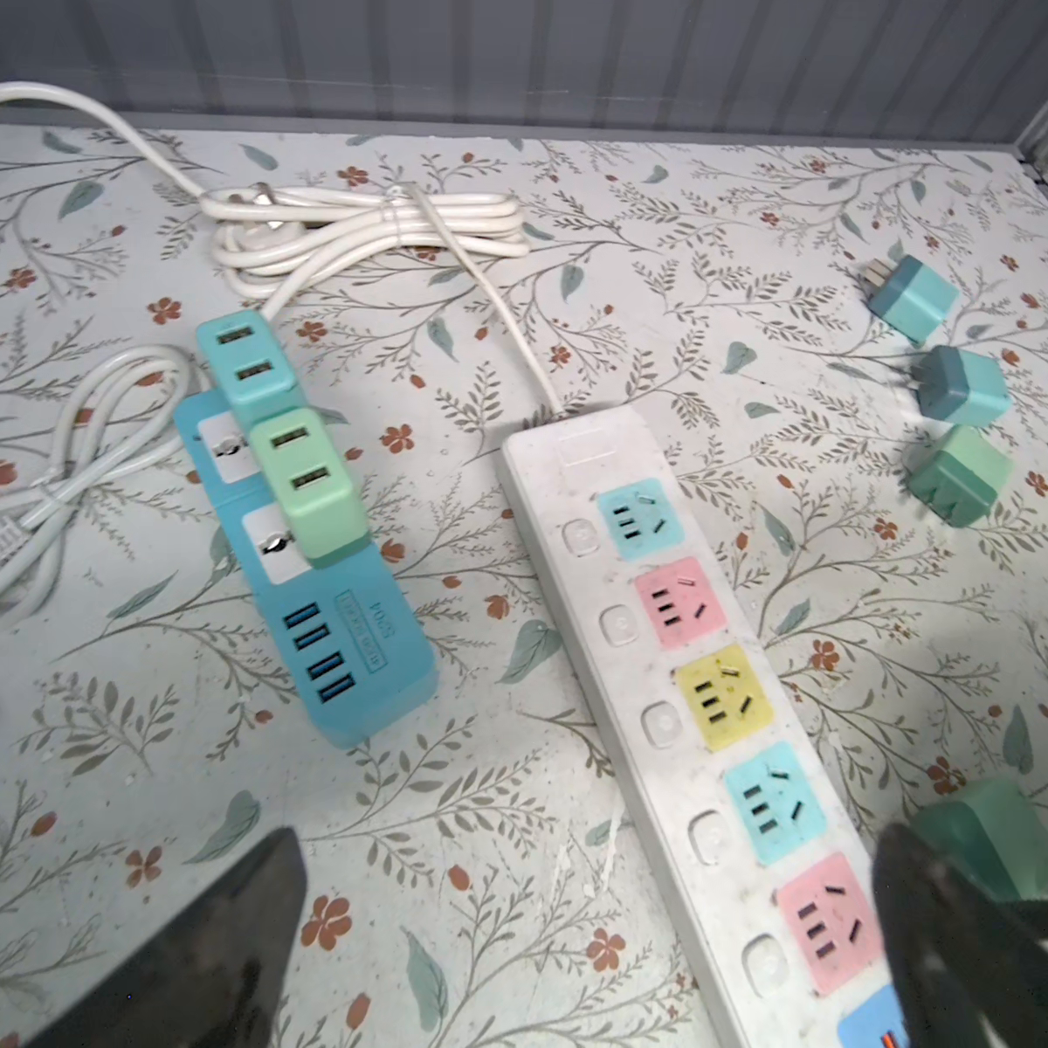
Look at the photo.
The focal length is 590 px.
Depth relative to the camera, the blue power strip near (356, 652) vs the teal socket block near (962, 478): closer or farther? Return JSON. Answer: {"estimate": "closer"}
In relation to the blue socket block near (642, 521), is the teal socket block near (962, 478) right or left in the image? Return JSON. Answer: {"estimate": "right"}
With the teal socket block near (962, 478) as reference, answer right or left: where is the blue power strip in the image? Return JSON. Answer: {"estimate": "left"}
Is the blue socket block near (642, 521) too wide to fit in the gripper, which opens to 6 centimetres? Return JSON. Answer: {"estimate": false}
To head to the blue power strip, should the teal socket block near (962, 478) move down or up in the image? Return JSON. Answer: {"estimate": "down"}
